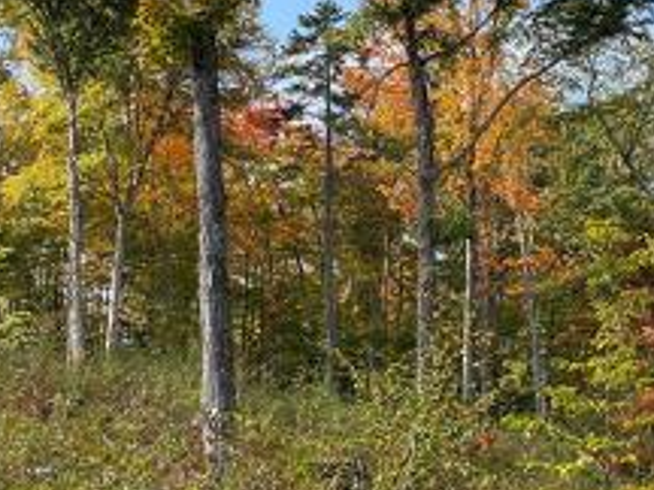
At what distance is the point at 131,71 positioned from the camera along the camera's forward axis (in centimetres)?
2026

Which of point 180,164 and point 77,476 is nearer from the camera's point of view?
point 77,476

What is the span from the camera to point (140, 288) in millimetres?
30486

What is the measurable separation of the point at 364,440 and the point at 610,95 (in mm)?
15863

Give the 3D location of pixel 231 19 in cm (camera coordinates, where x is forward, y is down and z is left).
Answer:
(984, -208, 85)

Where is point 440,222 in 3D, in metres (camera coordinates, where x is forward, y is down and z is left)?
(14.04, -0.31, -1.57)

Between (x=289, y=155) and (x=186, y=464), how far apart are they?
19.6 m

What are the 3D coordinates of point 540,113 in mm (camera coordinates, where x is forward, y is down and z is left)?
(18957, -2467, -4002)

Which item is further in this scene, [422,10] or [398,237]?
[398,237]

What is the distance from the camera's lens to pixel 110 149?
21122mm

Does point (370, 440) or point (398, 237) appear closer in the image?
point (370, 440)

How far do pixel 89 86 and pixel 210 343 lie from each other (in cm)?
1260

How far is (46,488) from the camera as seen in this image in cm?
568

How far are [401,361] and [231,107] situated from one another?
53.2 feet

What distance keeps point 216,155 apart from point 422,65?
15.2ft

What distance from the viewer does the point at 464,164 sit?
17.9 metres

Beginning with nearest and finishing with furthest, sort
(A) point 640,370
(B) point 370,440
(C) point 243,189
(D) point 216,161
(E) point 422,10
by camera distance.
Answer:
1. (B) point 370,440
2. (D) point 216,161
3. (E) point 422,10
4. (A) point 640,370
5. (C) point 243,189

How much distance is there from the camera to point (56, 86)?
21.2 meters

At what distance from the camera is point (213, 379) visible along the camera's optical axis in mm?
9426

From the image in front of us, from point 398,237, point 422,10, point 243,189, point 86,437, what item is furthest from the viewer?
point 398,237

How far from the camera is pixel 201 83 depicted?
1000 cm

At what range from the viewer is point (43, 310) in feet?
107

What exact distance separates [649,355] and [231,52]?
1047cm
